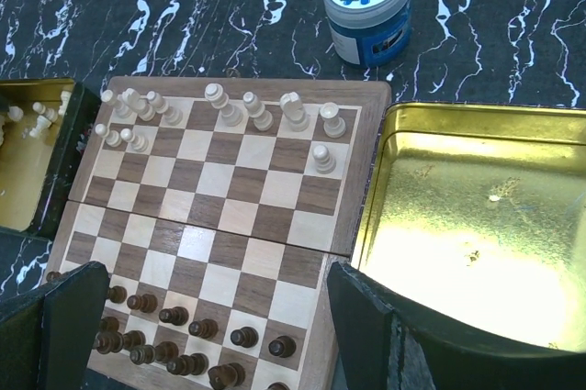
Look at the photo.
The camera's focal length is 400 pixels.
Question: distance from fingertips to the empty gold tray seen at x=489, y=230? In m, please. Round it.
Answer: approximately 0.23 m

